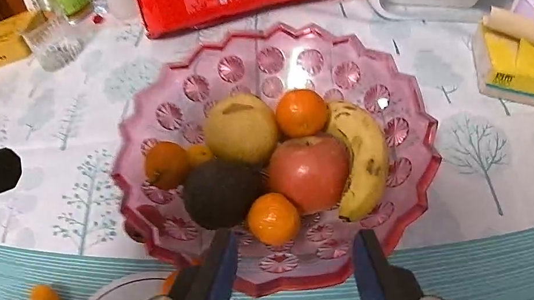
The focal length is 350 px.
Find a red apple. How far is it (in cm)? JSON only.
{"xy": [310, 169], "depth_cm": 27.6}
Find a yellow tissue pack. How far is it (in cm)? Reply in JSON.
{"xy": [515, 70], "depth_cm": 34.9}
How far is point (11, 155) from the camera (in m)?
0.121
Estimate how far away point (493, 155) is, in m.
0.341
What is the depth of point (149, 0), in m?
0.429
